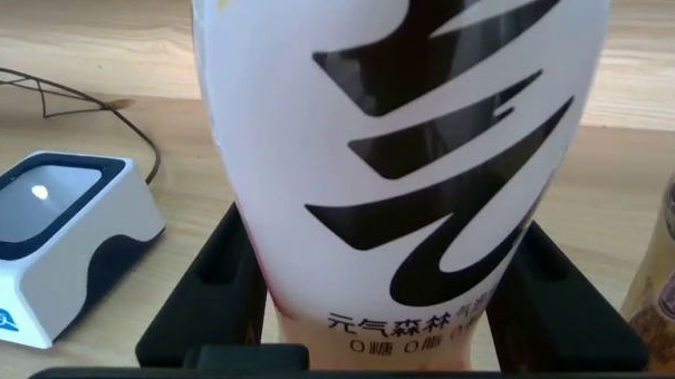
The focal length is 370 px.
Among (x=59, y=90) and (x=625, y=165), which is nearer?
(x=625, y=165)

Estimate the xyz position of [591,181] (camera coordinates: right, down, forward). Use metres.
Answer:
(0.234, -0.008, 0.330)

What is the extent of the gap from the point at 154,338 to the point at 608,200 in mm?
359

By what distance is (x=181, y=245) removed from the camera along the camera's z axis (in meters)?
0.289

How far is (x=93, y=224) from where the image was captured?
0.754ft

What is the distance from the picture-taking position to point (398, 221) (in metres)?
0.060

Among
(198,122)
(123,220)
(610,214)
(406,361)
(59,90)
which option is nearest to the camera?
(406,361)

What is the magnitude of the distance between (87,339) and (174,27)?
42.8 cm

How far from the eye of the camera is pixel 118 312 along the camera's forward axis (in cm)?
23.9

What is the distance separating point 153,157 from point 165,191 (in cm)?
7.9

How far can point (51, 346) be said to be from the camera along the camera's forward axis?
0.725ft

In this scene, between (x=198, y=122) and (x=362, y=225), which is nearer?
(x=362, y=225)

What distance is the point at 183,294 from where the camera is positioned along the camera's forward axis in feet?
0.260

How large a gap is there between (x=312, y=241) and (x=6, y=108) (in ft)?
2.382

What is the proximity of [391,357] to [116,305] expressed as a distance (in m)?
0.230

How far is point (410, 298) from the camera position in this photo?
0.071 metres

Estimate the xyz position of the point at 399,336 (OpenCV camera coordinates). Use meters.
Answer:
(0.013, 0.031, 0.078)

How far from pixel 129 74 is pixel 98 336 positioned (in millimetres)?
470

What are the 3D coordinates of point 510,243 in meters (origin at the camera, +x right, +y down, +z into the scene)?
(0.034, 0.011, 0.071)

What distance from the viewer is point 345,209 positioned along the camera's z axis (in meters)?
0.059

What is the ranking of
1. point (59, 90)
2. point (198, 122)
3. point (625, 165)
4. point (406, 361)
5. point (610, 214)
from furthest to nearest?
point (59, 90) > point (198, 122) > point (625, 165) > point (610, 214) > point (406, 361)

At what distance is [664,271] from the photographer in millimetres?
109

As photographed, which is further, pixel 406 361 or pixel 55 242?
pixel 55 242
